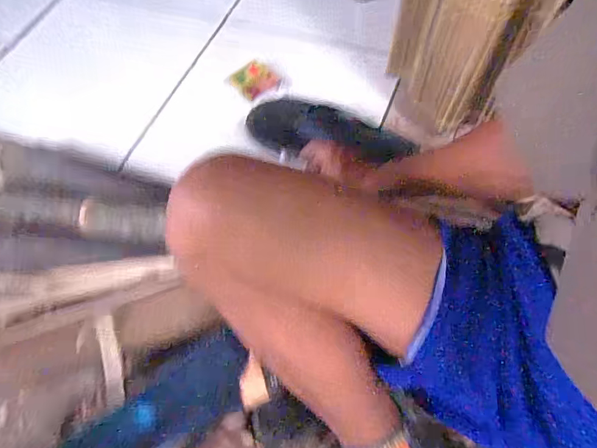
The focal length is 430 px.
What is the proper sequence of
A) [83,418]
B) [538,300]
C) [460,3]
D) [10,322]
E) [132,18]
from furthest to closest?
[132,18] > [10,322] > [83,418] > [460,3] > [538,300]

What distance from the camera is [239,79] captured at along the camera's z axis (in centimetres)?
78.9

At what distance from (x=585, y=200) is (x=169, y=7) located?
37.03 inches

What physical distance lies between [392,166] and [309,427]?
35.0cm

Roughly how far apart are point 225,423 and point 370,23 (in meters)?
0.790

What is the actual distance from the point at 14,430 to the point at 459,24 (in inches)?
32.02

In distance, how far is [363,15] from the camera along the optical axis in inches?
34.88

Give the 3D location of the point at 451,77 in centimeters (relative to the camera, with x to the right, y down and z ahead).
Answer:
(22.8, -21.7, 61.4)

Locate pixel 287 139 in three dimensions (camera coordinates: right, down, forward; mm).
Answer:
(-15, -137, 695)

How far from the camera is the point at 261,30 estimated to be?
93.0cm

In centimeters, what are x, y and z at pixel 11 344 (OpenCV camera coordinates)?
(-41.5, 17.5, 67.2)

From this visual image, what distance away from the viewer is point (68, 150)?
0.753m

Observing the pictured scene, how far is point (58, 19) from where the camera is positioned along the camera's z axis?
0.937 metres

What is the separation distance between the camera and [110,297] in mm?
618

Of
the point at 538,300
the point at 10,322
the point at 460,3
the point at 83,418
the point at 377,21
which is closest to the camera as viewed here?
the point at 538,300

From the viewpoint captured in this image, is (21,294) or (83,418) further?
(21,294)

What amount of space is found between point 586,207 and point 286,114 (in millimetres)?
470

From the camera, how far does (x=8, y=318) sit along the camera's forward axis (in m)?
0.685

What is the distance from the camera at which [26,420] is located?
0.627 meters

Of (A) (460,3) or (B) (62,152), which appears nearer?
(A) (460,3)

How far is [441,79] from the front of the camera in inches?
24.83

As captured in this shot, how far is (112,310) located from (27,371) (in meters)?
0.161

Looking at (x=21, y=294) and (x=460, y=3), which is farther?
(x=21, y=294)
